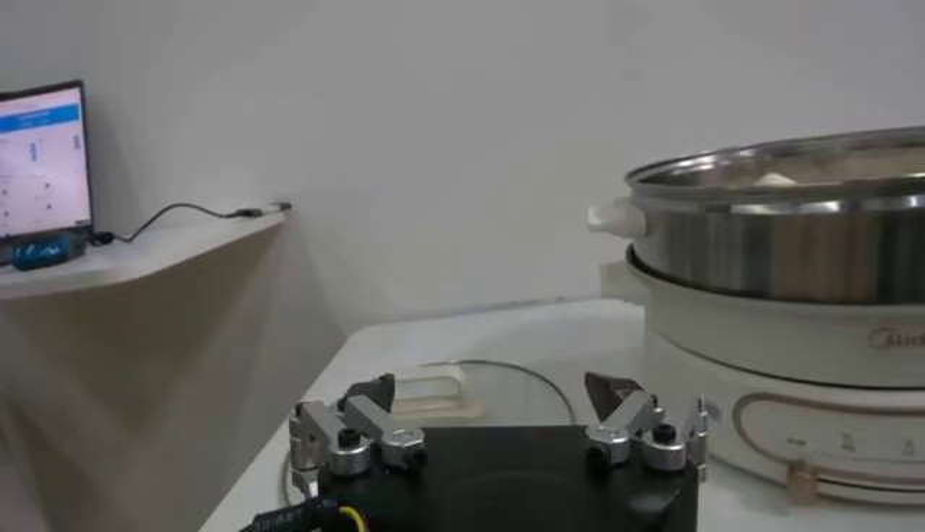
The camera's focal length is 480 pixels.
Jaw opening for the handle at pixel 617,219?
5 cm
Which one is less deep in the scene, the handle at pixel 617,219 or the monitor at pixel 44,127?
the handle
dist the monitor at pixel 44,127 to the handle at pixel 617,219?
89 cm
